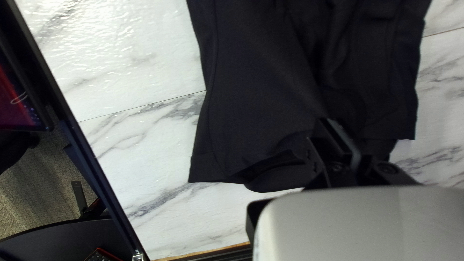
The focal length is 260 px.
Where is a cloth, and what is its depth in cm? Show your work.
Position in the image: (308, 60)
Opposite edges: (205, 95), (416, 95)
Apparent size = 416 - 205 = 211 px
True size ≈ 26.2 cm
Depth = focal length * true size / apparent size = 260 * 26.2 / 211 = 32.3 cm
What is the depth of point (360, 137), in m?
0.320
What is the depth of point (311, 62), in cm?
29.8
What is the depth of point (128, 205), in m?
0.385
